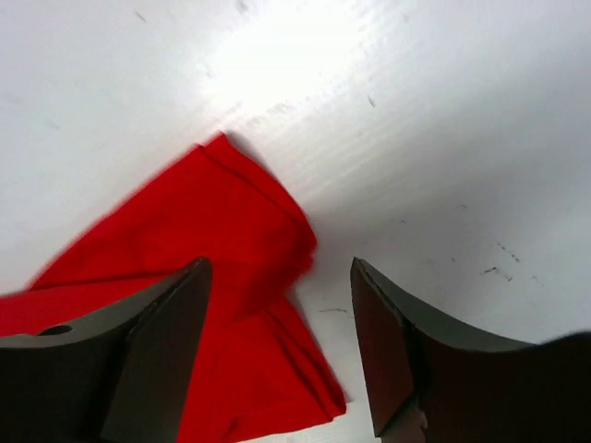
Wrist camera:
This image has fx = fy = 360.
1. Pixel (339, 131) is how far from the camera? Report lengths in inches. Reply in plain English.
Relative to the camera, pixel (339, 131) sits at a depth of 7.0 in.
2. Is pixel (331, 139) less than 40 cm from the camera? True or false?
true
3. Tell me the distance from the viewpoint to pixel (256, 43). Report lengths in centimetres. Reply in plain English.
The distance from the camera to pixel (256, 43) is 17.4 cm.
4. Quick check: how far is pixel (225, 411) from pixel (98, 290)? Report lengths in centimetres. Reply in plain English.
A string stretched from pixel (225, 411) to pixel (98, 290) would measure 11.9 cm.
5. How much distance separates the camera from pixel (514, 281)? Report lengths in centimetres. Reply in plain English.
The range from the camera to pixel (514, 281) is 18.3 cm.
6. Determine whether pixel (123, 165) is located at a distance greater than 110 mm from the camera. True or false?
true
